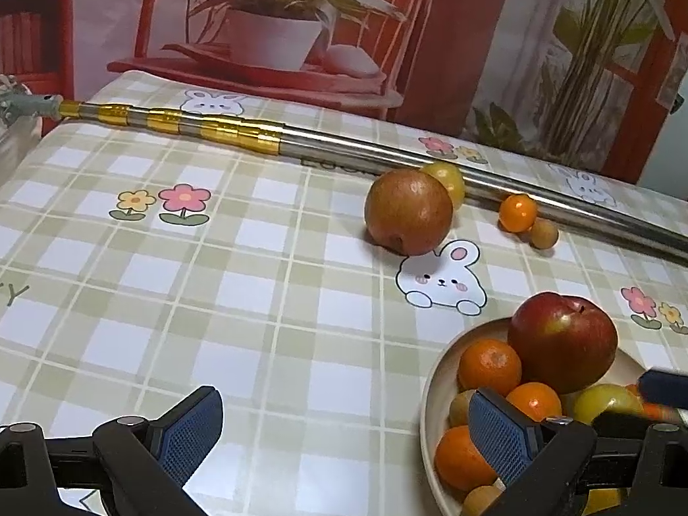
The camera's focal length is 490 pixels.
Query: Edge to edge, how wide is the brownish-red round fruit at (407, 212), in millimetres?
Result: 70 millimetres.
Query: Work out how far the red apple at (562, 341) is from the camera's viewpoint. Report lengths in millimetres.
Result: 257 millimetres.
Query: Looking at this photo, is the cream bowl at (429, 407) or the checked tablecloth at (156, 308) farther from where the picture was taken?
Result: The checked tablecloth.
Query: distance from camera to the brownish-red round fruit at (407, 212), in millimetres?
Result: 341 millimetres.
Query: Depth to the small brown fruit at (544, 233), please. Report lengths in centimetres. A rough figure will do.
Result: 41 centimetres.
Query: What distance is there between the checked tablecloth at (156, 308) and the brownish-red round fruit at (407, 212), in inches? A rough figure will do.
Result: 7 inches.
